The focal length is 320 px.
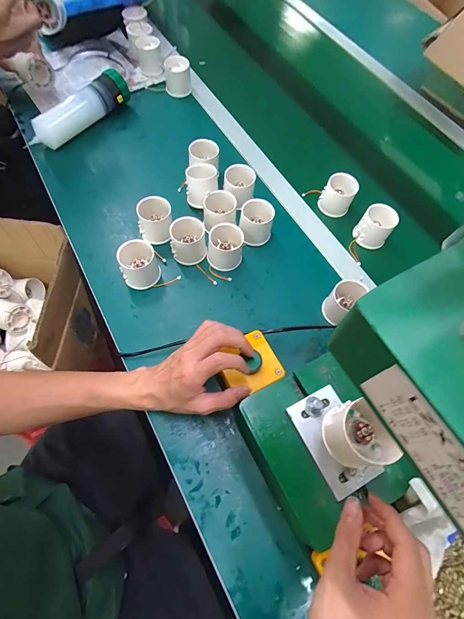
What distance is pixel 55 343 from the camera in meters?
0.509

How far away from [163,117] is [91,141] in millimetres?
155

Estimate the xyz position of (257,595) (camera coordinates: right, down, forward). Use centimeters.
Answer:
(2.6, 29.9, 33.8)

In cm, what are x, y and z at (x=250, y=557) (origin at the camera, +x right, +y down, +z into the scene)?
(2.0, 26.9, 35.2)

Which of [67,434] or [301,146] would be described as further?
[301,146]

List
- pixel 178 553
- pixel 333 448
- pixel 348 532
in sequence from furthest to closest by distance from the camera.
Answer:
pixel 178 553 → pixel 333 448 → pixel 348 532

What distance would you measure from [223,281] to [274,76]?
2.511 ft

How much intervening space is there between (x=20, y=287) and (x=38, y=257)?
0.302ft

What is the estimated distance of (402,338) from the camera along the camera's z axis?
0.335 feet

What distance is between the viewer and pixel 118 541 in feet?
1.465

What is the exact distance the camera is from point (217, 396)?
364mm

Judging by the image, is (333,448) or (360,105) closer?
(333,448)

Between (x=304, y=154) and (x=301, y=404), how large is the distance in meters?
1.143

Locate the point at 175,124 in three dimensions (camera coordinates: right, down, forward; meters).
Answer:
(-0.124, -0.405, 0.709)

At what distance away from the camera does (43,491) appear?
45.9 centimetres

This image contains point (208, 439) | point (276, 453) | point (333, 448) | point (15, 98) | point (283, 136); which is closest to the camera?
point (333, 448)

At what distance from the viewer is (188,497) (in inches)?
14.67

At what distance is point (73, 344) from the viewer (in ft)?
1.896

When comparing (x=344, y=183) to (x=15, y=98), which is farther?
(x=15, y=98)

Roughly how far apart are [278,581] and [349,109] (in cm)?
133.6

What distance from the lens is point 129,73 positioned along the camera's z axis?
0.638 metres

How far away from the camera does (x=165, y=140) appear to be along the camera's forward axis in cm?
75.1

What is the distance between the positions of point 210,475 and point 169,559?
22.5 centimetres
